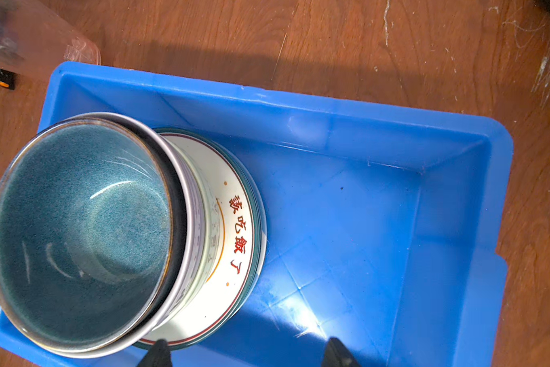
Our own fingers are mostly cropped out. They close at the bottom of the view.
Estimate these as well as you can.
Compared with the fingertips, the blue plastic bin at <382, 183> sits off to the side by 14 centimetres to the right.
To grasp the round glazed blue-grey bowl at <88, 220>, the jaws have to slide left.
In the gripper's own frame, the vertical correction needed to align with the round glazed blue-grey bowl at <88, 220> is 4 centimetres down.
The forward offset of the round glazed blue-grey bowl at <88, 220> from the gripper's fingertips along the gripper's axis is 14 centimetres.
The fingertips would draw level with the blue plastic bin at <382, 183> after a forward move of 18 centimetres.
